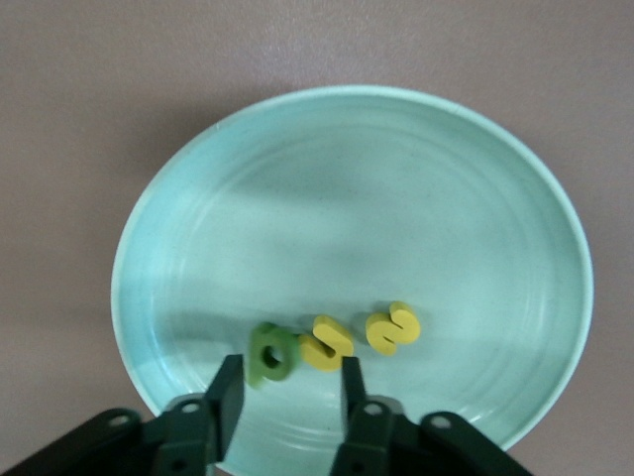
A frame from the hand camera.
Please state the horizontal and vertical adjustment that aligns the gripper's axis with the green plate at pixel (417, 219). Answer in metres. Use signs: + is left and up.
-0.053, 0.068
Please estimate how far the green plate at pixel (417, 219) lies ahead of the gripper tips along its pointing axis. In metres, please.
0.009
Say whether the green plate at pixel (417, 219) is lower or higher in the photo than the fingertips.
higher
